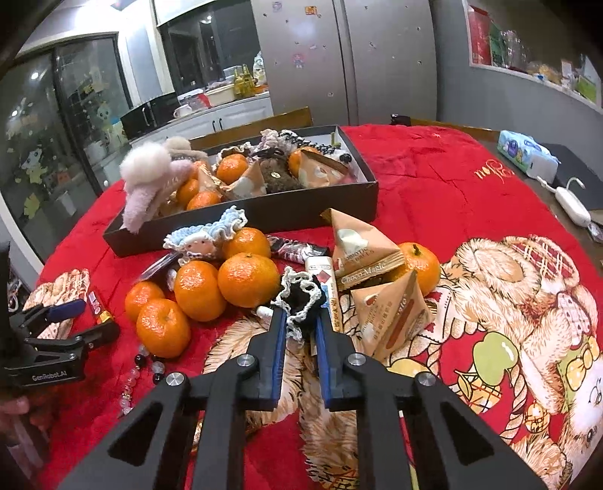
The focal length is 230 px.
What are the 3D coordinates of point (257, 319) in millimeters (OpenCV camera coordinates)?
(-30, 43, 152)

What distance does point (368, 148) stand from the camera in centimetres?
32.8

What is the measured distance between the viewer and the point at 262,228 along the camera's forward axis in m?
0.206

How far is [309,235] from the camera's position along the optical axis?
0.660 feet

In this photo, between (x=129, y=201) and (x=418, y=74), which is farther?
(x=418, y=74)

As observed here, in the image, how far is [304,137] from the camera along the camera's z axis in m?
0.336

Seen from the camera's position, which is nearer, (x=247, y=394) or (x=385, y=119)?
(x=247, y=394)

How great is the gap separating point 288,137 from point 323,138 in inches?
2.90

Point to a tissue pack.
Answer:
(527, 152)

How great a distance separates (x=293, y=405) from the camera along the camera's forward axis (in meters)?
0.106

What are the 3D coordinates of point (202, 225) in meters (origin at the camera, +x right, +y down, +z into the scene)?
(-0.085, -0.026, 0.189)

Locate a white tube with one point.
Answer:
[328, 290]

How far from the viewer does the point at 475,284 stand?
135 millimetres

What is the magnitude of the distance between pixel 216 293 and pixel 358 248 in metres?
0.093

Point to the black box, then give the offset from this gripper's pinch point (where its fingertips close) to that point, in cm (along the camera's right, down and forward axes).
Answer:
(276, 212), offset (-2.1, -7.3, 6.5)

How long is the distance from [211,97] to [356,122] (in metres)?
1.090

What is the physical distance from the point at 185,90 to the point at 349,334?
7.634 ft

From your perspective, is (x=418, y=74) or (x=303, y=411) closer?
(x=303, y=411)

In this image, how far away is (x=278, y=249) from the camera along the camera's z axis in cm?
18.3

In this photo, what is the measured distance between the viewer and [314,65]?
83.4 centimetres
